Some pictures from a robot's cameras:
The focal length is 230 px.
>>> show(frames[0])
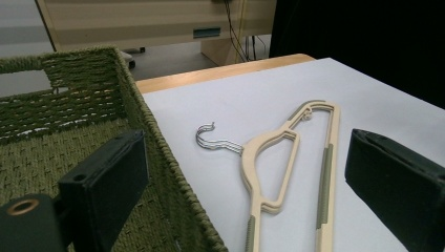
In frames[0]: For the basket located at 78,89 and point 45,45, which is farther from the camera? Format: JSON {"estimate": "point 45,45"}
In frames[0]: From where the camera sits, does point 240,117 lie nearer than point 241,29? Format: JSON {"estimate": true}
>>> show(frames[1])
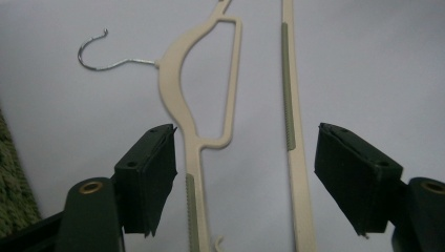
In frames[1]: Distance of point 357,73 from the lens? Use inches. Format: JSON {"estimate_in": 8}
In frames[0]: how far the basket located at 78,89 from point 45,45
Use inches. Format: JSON {"estimate_in": 44}
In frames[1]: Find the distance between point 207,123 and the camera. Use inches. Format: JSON {"estimate_in": 7}
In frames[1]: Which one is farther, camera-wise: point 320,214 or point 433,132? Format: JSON {"estimate": "point 433,132"}
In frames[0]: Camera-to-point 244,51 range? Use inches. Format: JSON {"estimate_in": 80}
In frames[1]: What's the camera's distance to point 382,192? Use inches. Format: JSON {"estimate_in": 3}
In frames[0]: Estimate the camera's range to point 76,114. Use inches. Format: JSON {"estimate_in": 13}
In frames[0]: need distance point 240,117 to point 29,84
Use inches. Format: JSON {"estimate_in": 51}
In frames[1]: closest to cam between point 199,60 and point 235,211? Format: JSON {"estimate": "point 235,211"}
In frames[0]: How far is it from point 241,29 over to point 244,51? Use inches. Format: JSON {"estimate_in": 13}
